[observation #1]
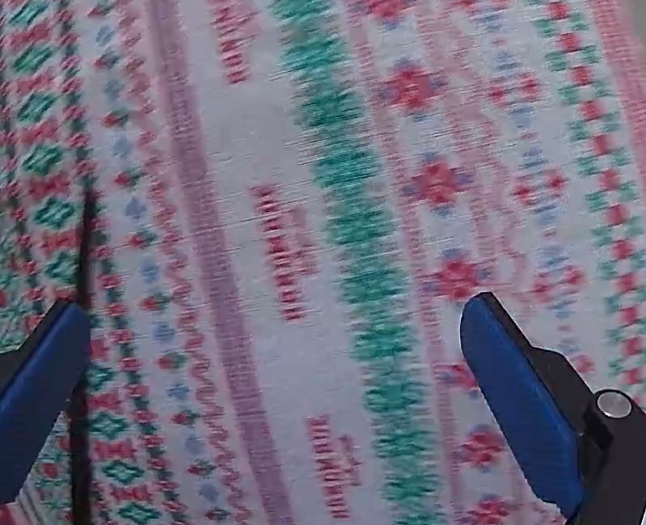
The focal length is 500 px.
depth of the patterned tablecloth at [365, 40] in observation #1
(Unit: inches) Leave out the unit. 5.4
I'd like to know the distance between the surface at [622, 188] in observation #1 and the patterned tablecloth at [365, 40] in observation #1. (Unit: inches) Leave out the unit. 3.8
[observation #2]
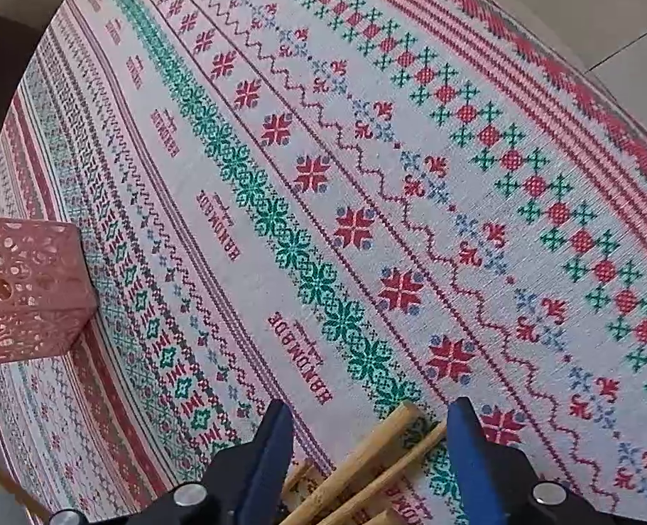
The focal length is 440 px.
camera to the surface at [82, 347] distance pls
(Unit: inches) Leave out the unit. 10.4
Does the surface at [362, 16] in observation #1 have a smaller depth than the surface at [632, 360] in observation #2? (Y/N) N
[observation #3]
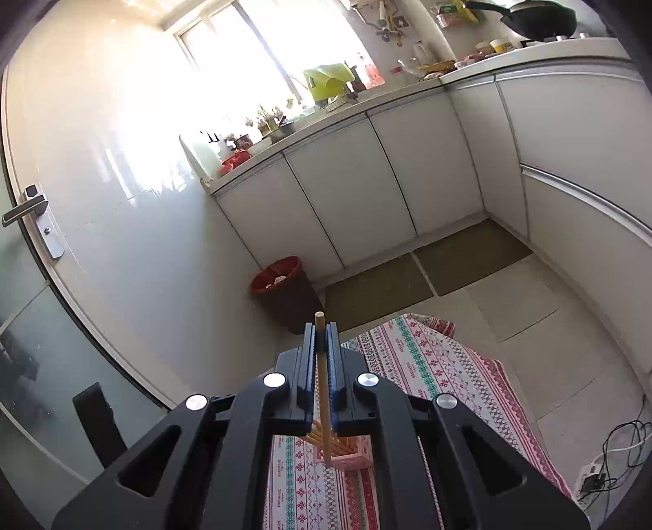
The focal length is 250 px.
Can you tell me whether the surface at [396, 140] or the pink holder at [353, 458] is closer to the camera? pink holder at [353, 458]
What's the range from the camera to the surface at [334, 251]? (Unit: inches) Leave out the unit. 48.4
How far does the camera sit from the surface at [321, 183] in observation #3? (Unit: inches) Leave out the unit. 41.6
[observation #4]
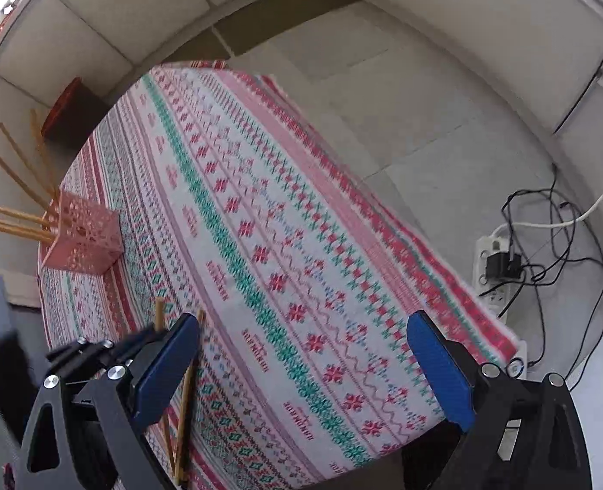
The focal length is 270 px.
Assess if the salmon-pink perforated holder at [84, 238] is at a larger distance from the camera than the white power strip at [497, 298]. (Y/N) N
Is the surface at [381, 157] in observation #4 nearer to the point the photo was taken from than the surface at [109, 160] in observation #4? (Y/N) N
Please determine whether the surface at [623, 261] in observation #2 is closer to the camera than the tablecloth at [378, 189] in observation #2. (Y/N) Y
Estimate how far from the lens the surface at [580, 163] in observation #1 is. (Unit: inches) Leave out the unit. 5.5
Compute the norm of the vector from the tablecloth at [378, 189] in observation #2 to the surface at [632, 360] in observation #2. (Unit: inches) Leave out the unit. 4.0
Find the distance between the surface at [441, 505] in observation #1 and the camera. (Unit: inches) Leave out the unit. 6.0
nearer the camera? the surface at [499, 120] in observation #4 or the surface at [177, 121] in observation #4 surface at [177, 121] in observation #4
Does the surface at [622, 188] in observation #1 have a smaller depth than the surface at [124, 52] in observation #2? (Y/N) Y
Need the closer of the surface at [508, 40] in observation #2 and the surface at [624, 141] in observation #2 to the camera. surface at [624, 141] in observation #2
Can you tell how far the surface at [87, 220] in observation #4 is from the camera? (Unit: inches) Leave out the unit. 9.5
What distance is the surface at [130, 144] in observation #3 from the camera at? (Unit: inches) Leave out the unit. 25.2
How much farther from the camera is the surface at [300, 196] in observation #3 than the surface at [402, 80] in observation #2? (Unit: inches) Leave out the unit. 37.0
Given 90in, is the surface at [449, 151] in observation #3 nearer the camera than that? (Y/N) Y
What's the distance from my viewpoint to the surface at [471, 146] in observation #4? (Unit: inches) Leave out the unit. 17.0
